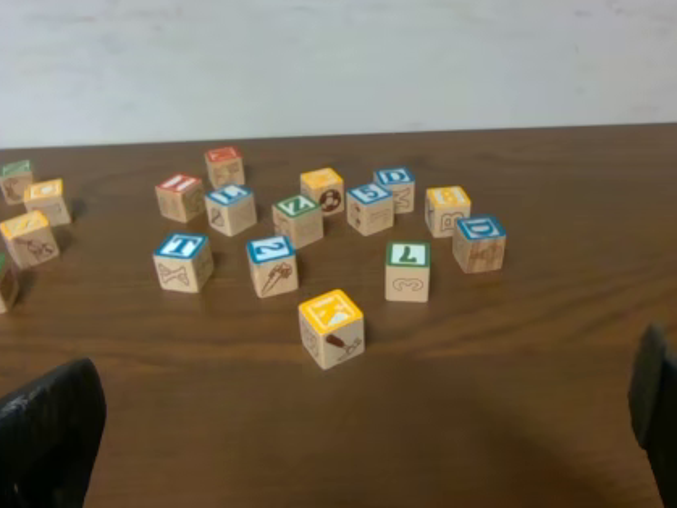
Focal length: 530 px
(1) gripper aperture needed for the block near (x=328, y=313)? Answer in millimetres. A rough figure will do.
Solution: 39
